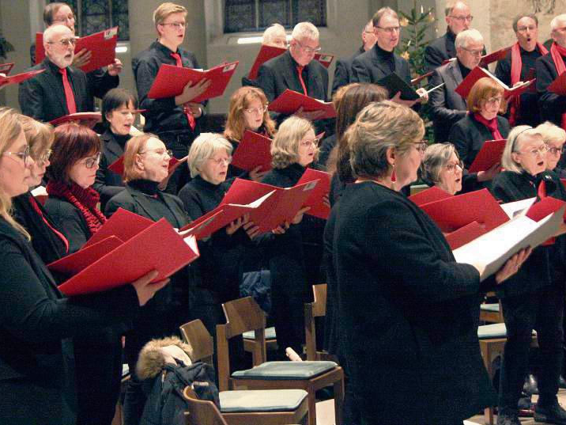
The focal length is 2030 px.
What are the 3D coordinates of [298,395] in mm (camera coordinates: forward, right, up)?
(8834, 67, -796)

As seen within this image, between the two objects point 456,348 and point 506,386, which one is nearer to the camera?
point 456,348

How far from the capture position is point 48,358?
4.99 metres

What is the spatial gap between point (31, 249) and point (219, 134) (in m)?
6.16

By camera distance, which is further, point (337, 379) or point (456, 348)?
point (337, 379)

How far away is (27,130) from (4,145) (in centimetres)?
101

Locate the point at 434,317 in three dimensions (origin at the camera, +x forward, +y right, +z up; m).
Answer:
(5.75, 0.43, -0.30)

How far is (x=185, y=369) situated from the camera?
7.10 meters

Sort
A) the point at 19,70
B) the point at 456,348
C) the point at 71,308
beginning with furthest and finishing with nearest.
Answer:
1. the point at 19,70
2. the point at 456,348
3. the point at 71,308

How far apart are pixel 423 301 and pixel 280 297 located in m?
5.67

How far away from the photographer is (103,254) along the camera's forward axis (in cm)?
548

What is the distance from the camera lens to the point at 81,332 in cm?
494

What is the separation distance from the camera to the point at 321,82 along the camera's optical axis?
14370 millimetres

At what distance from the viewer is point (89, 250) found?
5472 mm

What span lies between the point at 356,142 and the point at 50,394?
148cm

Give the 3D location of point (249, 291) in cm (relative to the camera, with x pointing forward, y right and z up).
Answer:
(1244, -21, -49)

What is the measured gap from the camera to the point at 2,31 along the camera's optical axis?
2353cm

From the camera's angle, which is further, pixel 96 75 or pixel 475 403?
pixel 96 75

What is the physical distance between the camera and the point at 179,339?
7.93m

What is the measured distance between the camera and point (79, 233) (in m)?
7.73

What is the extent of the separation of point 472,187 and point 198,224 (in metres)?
4.98

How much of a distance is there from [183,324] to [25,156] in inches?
125

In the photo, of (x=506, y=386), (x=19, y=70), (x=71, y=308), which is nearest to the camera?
(x=71, y=308)
